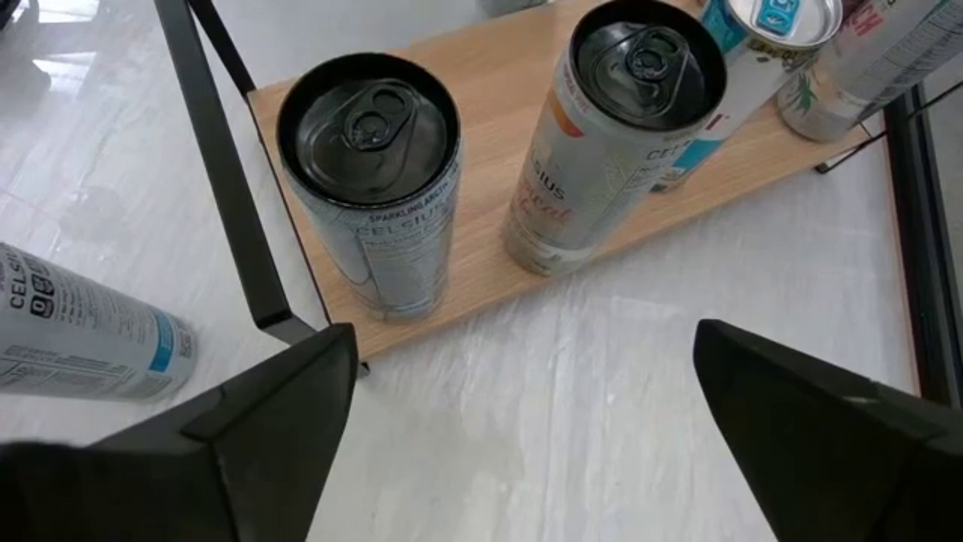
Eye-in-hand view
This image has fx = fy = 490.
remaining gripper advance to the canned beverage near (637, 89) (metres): 0.077
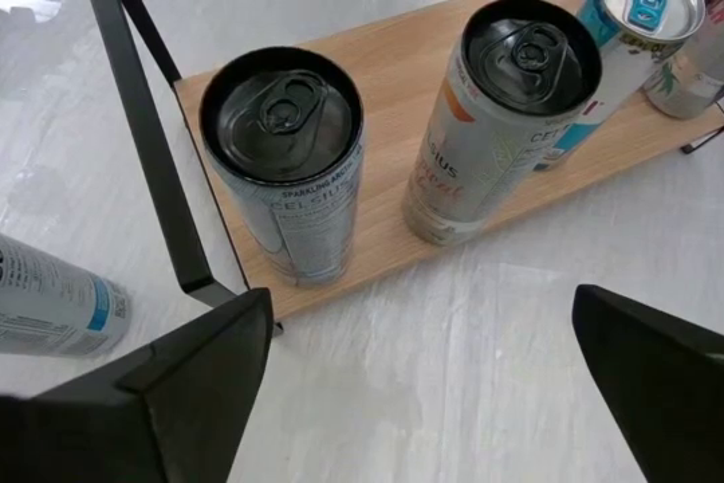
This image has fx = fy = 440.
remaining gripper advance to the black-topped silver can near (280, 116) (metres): 0.058
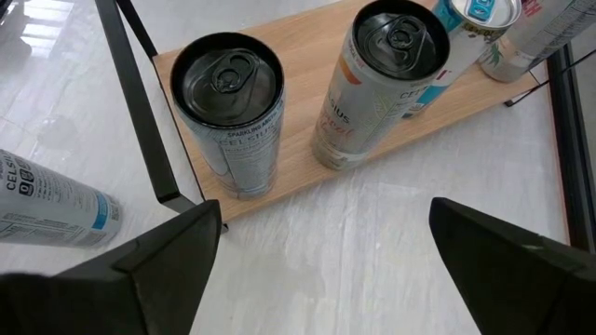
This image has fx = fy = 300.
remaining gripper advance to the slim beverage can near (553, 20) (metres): 0.205
